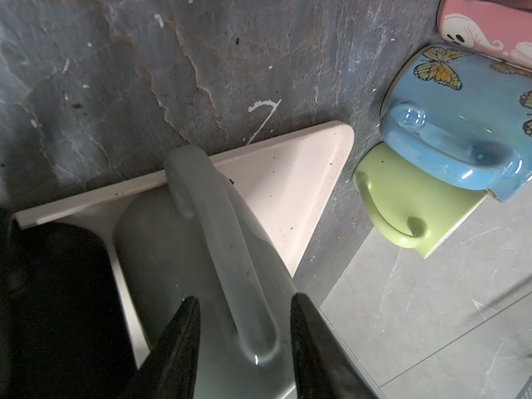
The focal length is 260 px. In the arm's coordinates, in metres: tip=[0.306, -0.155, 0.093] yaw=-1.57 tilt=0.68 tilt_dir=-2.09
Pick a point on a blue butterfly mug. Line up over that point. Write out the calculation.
Blue butterfly mug: pixel (478, 120)
Where the gripper would land: (157, 173)
Error right in the picture ≈ 0.207 m
Error up in the picture ≈ -0.007 m (measured in the arm's xy plane; from this camera angle, the point appears above the landing spot)
Picture right, in the arm's axes = (cos(yaw), sin(yaw)) = (cos(-1.57), sin(-1.57)) = (0.001, -1.000)
Picture up, in the arm's axes = (-sin(yaw), cos(yaw)) = (1.000, 0.001)
Move = error right · picture right + error up · picture up = 0.207 · (0.001, -1.000) + (-0.007) · (1.000, 0.001) = (-0.007, -0.207) m
Goal = tip + move = (0.306, -0.155) + (-0.007, -0.207) = (0.299, -0.362) m
Distance to move = √((-0.007)² + (-0.207)²) = 0.207 m
Lined up to begin with (within 0.02 m)? 0.207 ≥ 0.02, so no
